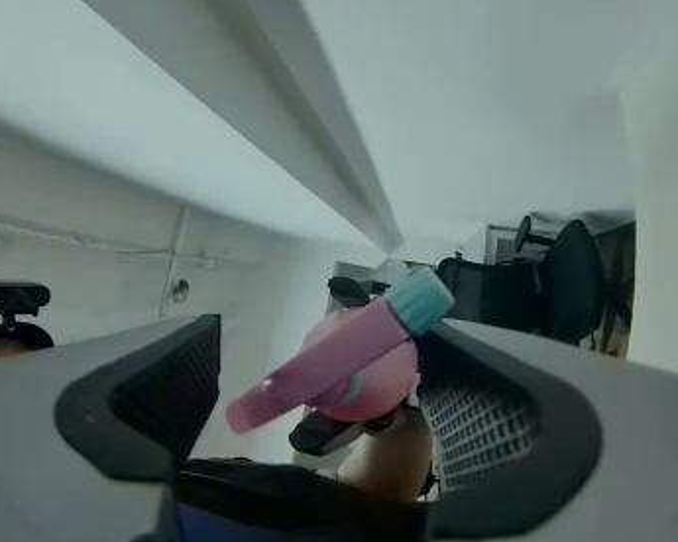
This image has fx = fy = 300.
> From where the camera is, is the surface at <124, 270> the more distant one compared to the surface at <250, 332>?
nope
> From where the camera is, is the surface at <177, 108> the more distant one compared to the surface at <386, 236>?
nope
> From where the camera is, is the surface at <160, 238> the more distant one compared to the surface at <557, 77>?
yep
> What distance is the surface at <228, 291> from the camera at? Answer in a sentence.
It's about 3.58 meters away.
> Kindly provide the distance between the surface at <557, 77> and the surface at <160, 238>. Tell me briefly.
Roughly 2.63 meters.
> How far apart are the surface at <386, 236> and the surface at <177, 108> in real space, point to point? Answer in a sentence.
I'd say 2.26 meters.
